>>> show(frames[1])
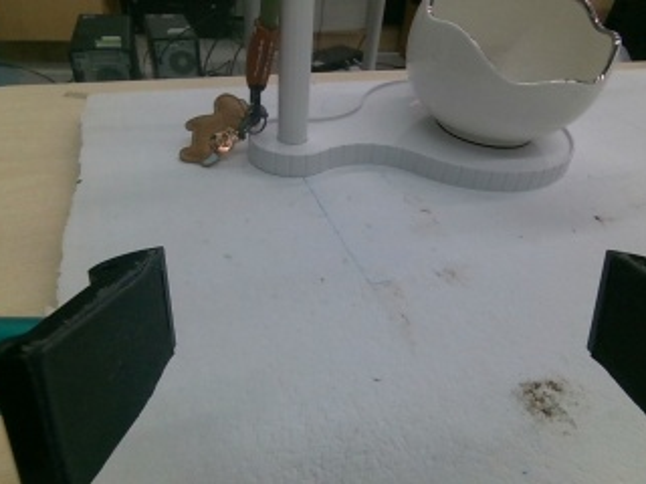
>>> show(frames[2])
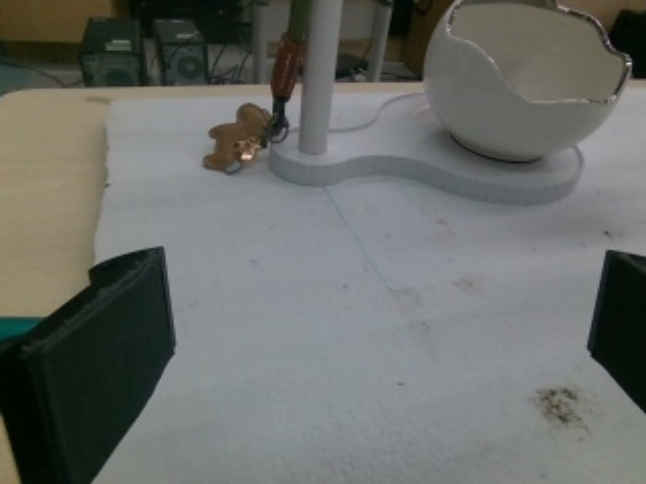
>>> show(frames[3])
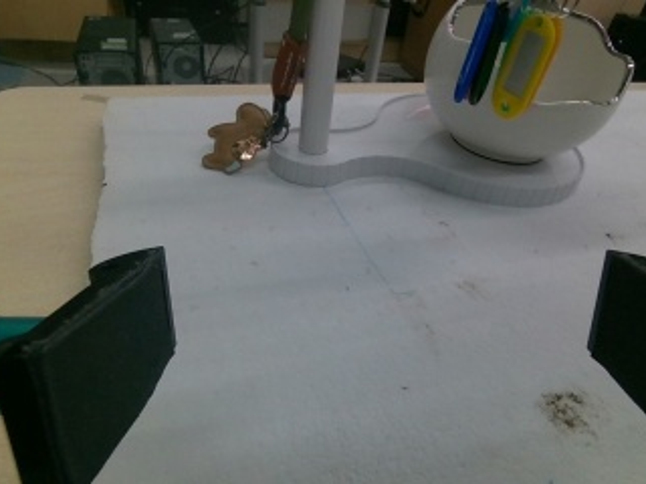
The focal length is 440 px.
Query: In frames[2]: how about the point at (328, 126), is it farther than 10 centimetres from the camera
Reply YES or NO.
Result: YES
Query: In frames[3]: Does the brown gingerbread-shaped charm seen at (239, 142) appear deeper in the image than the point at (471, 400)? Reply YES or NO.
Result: YES
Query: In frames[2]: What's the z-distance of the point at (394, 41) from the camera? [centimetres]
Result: The range from the camera to the point at (394, 41) is 261.3 centimetres.
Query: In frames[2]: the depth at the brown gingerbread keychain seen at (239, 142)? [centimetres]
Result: Along the camera's viewing axis, the brown gingerbread keychain seen at (239, 142) is 29.9 centimetres out.
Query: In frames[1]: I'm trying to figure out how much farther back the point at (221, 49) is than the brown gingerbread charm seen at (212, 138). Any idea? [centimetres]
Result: Along the optical axis, the point at (221, 49) lies beyond the brown gingerbread charm seen at (212, 138) by 196.2 centimetres.
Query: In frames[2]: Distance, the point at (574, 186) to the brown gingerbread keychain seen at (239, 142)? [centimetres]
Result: Taking depth into account, the point at (574, 186) and the brown gingerbread keychain seen at (239, 142) are 24.8 centimetres apart.
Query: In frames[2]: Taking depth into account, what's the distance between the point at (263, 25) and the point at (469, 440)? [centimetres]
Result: The distance of the point at (263, 25) from the point at (469, 440) is about 176.3 centimetres.
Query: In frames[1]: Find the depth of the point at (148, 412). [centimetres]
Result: The picture puts the point at (148, 412) at a depth of 15.8 centimetres.
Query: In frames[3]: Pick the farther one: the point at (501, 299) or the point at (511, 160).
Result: Given the point at (501, 299) and the point at (511, 160), the farther one from the lens is the point at (511, 160).
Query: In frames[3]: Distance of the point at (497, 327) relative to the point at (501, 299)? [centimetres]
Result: The real-world distance between the point at (501, 299) and the point at (497, 327) is approximately 2.1 centimetres.
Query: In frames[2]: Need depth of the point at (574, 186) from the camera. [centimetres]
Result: Along the camera's viewing axis, the point at (574, 186) is 32.1 centimetres out.
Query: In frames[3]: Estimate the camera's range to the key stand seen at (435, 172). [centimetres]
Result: Seen from the camera, the key stand seen at (435, 172) lies at a depth of 30.1 centimetres.
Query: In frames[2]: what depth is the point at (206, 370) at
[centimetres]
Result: Along the camera's viewing axis, the point at (206, 370) is 17.9 centimetres out.
